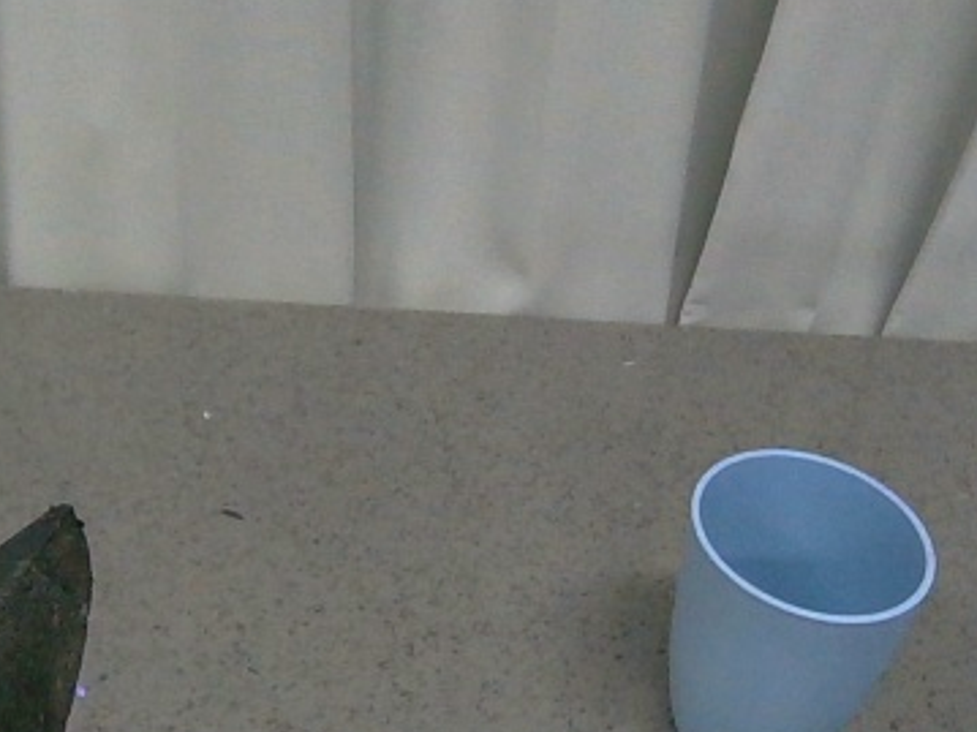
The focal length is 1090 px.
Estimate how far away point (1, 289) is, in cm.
64.9
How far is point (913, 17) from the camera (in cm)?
55.8
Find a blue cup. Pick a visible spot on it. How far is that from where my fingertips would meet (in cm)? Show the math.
Where the fingertips would meet: pixel (529, 578), depth ≈ 10.2 cm
Blue cup: pixel (806, 575), depth ≈ 40.3 cm
Ahead = object depth − fingertip depth = 40.3 − 10.2 = 30.1 cm
Right of the fingertips ≈ 13.0 cm
Down from the fingertips ≈ 6.3 cm
Total distance = √(ahead² + right² + down²) = √(30.1² + 13.0² + 6.3²) = 33.4 cm
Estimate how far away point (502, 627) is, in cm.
45.1
